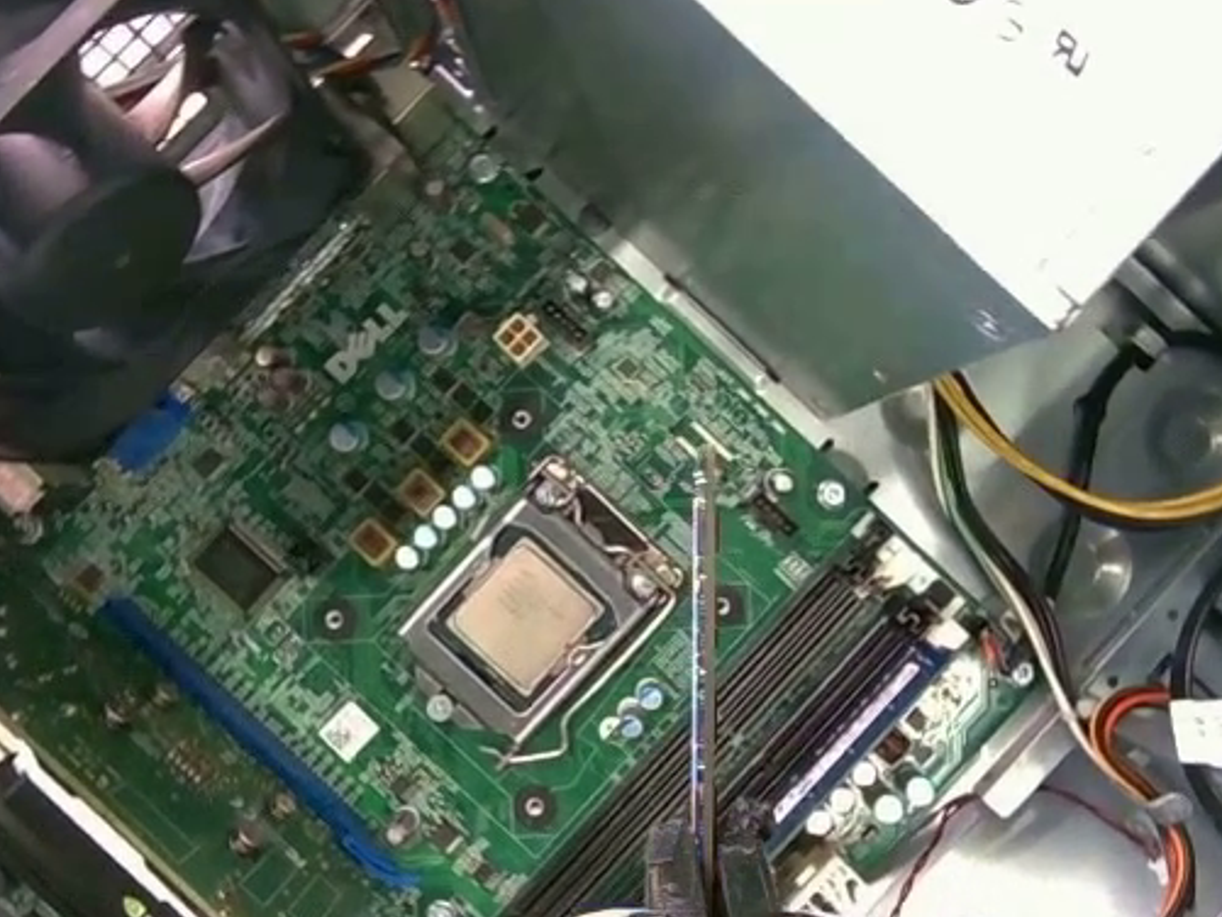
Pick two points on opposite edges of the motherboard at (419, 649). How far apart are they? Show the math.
Actual size ≈ 23.6 cm
Edge pixels: (40, 892), (781, 418)
Size in pixels = sqrt((781 - 40)^2 + (892 - 418)^2) = 880 px
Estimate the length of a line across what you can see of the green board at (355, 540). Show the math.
Actual size ≈ 17.9 cm
Edge pixels: (97, 804), (619, 271)
Size in pixels = sqrt((619 - 97)^2 + (804 - 271)^2) = 746 px
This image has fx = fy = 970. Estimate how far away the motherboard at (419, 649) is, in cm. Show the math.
Depth = focal length * actual size / size in pixels = 970 * 23.6 / 880 = 26.0 cm
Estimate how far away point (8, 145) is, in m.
0.147
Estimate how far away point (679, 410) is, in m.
0.269
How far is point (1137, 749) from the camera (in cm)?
24.1
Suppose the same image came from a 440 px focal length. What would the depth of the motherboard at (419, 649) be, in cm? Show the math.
Depth = focal length * actual size / size in pixels = 440 * 23.6 / 880 = 11.8 cm
